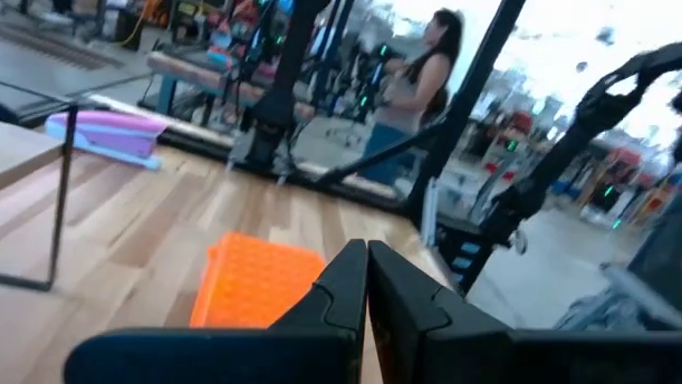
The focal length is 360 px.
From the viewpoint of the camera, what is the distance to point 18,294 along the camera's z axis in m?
0.307

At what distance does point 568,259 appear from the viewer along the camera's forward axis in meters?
3.358

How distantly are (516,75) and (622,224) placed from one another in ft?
6.769

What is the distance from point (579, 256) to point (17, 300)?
4.221 meters

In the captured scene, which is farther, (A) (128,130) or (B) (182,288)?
(A) (128,130)

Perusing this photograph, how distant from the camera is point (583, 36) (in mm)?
3451

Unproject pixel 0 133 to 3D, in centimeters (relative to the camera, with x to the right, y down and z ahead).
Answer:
(-23.4, -4.0, 24.6)

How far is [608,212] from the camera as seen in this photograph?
396.6 cm

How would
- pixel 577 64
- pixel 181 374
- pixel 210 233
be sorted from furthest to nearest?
pixel 577 64
pixel 210 233
pixel 181 374

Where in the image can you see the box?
(252, 284)

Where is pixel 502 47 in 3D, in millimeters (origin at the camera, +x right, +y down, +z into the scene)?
(321, -287, 717)

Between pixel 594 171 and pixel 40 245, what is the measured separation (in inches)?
184.68

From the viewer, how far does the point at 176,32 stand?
380.3cm

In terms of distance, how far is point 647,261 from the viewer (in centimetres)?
127.7

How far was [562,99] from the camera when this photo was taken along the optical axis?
3.650 m

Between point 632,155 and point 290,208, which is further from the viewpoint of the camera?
point 632,155

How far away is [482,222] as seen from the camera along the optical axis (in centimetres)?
89.2

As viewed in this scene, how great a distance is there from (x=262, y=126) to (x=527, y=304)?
225.6 cm
